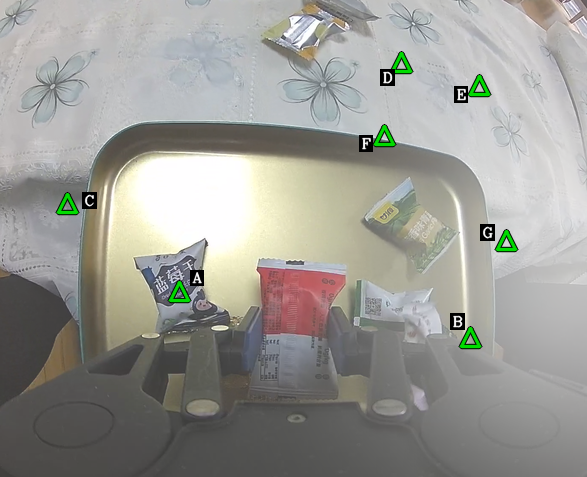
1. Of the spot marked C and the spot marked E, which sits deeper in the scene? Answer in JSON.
{"result": "spot marked E"}
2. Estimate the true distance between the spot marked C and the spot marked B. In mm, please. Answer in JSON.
{"result_mm": 391}
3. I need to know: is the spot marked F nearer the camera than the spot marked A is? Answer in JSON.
{"result": false}
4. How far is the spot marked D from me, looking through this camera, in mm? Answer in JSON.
{"result_mm": 292}
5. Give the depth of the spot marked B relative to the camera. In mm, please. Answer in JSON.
{"result_mm": 248}
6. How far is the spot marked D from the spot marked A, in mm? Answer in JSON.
{"result_mm": 310}
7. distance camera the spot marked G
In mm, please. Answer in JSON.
{"result_mm": 294}
